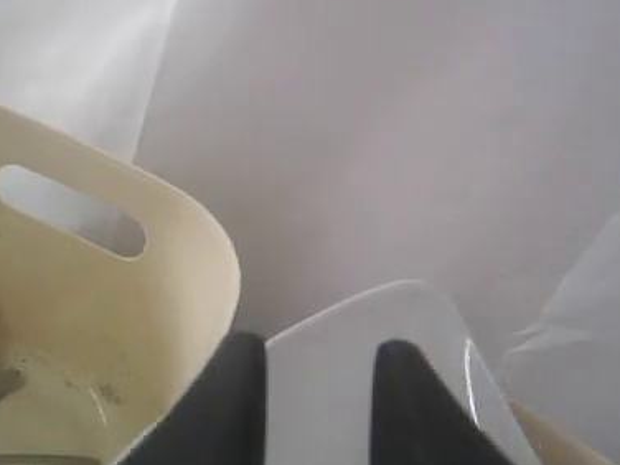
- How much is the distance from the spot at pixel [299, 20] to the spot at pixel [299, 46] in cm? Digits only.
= 1.4
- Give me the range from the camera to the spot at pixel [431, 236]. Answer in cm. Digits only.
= 43.9
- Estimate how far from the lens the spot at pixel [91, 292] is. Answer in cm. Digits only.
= 40.6
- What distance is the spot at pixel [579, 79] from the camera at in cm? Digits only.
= 36.2
